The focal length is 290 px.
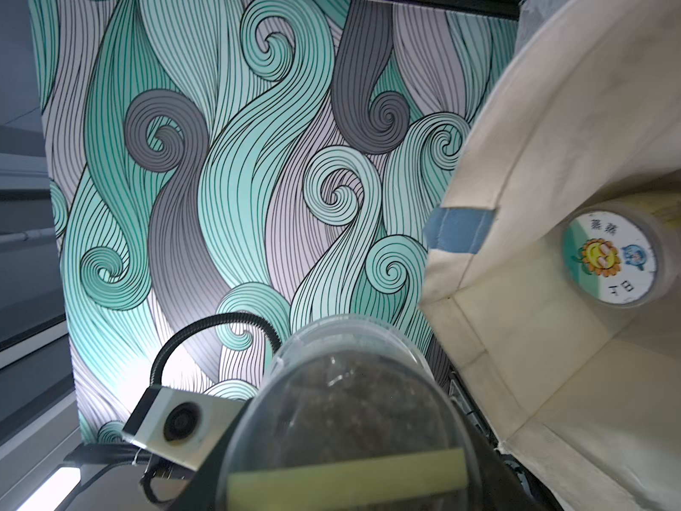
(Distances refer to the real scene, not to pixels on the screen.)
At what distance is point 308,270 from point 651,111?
61.0 centimetres

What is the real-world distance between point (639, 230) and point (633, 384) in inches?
4.59

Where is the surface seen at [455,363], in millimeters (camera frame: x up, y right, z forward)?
(-86, 99, 242)

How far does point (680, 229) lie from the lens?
8.05 inches

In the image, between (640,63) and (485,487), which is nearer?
(485,487)

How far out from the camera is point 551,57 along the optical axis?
0.09 metres

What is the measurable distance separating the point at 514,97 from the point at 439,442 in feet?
0.37

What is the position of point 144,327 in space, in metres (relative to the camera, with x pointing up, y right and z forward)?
(-0.156, -0.453, 0.695)

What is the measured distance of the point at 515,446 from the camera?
0.729ft

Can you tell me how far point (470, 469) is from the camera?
65 mm

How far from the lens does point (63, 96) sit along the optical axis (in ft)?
1.98

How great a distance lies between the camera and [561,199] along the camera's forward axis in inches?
6.68

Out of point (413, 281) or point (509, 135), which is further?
point (413, 281)

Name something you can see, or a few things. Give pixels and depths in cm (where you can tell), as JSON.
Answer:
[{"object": "clear seed jar", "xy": [347, 420]}, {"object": "sunflower-lidded jar", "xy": [610, 259], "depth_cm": 22.7}]

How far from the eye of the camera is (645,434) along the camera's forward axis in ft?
0.62

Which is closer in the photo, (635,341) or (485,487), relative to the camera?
(485,487)

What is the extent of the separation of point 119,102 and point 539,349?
2.665 feet

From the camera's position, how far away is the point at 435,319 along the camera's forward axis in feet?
0.81
